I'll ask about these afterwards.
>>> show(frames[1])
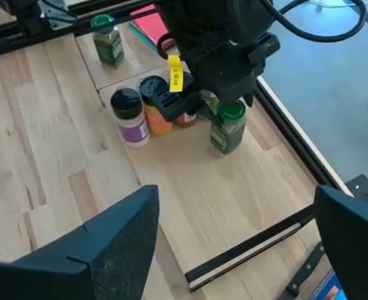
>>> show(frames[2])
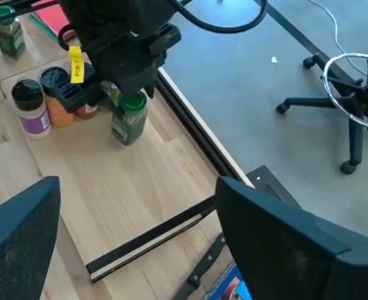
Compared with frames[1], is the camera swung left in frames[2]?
no
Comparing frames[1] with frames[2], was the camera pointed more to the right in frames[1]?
no
